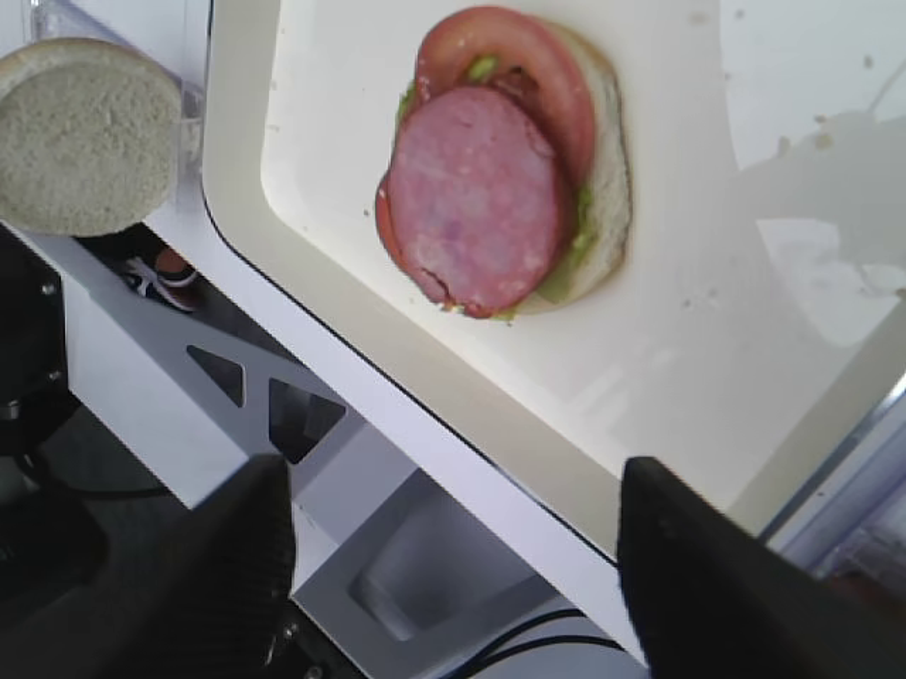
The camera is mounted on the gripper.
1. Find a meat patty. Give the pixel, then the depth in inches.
column 477, row 194, 7.5 in
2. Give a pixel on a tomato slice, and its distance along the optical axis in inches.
column 494, row 43, 7.3 in
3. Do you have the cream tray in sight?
yes
